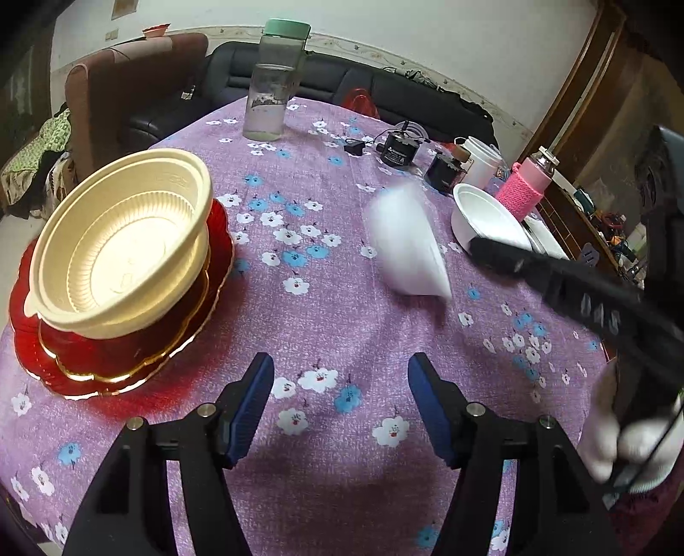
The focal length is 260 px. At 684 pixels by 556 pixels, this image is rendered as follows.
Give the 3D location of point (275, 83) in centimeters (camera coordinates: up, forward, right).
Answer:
(29.6, 28.6, -9.5)

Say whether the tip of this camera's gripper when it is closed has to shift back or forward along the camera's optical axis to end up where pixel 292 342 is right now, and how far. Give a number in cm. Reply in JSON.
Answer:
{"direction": "forward", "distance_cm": 5.4}

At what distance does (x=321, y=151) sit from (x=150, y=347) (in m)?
0.37

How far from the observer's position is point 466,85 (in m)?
1.17

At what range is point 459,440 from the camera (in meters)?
0.06

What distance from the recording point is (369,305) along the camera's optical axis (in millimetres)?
228

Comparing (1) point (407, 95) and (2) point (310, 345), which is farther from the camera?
(1) point (407, 95)

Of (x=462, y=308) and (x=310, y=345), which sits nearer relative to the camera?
(x=310, y=345)

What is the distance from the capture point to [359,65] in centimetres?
107.1

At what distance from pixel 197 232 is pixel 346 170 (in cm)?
30.1

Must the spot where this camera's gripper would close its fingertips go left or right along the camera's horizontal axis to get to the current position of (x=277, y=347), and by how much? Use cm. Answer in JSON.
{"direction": "left", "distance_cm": 4.5}

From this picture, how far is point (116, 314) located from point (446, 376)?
237mm

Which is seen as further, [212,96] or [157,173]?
[212,96]

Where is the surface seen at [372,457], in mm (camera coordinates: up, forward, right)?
(-113, 149, 21)

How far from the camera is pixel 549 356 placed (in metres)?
0.27

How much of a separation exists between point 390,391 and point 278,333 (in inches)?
3.67

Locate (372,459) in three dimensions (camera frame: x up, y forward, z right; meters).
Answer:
(-0.115, 0.148, 0.021)

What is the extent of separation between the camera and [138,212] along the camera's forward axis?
0.16 m

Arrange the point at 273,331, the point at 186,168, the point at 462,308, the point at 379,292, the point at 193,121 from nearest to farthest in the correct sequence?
1. the point at 186,168
2. the point at 273,331
3. the point at 379,292
4. the point at 462,308
5. the point at 193,121

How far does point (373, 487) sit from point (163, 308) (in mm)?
169

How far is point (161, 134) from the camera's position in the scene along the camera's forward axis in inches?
31.54

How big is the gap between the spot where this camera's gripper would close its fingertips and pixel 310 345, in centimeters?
6.2

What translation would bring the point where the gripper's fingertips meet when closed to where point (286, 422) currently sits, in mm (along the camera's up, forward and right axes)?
(-50, 18, -35)

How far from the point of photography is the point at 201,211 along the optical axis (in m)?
0.12

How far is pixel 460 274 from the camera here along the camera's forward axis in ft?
0.98

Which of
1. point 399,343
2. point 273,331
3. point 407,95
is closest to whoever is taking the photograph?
point 273,331

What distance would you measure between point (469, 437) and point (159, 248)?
0.20 metres
